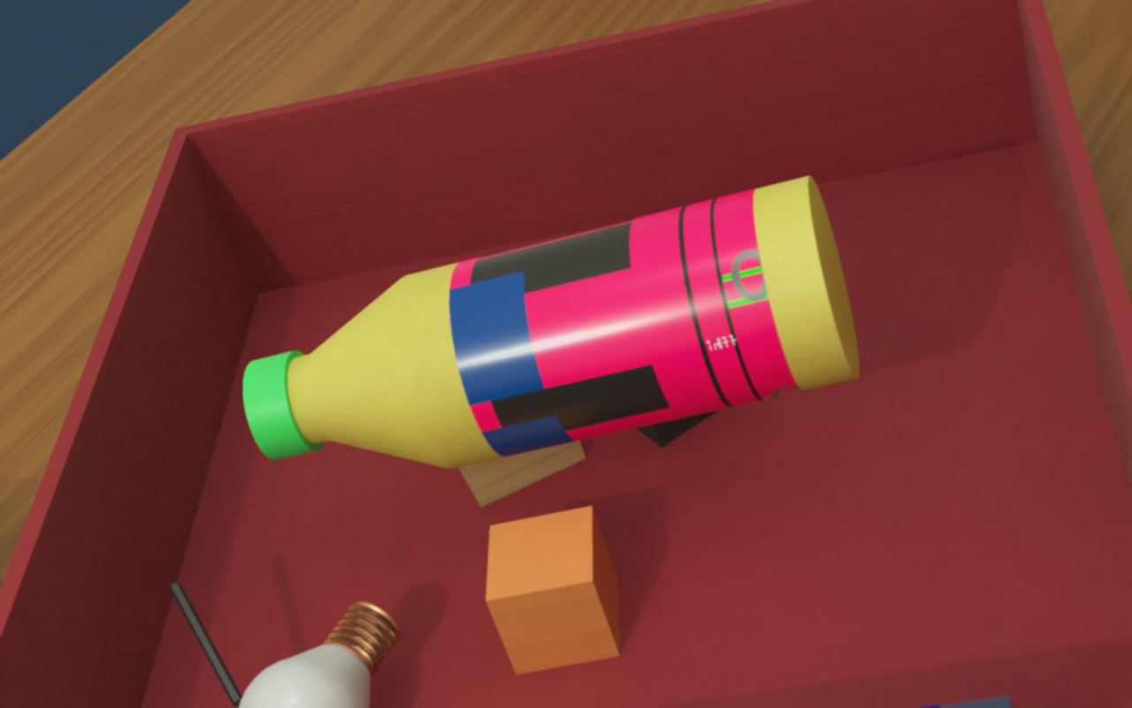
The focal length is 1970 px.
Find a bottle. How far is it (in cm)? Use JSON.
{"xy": [576, 337], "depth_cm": 52.8}
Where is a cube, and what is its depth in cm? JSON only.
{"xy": [553, 590], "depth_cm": 53.1}
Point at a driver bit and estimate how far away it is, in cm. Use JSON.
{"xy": [206, 644], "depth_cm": 54.7}
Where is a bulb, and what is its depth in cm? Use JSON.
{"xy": [330, 665], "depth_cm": 53.0}
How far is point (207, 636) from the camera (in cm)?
54.9
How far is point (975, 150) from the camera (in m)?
0.686
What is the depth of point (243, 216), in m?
0.719
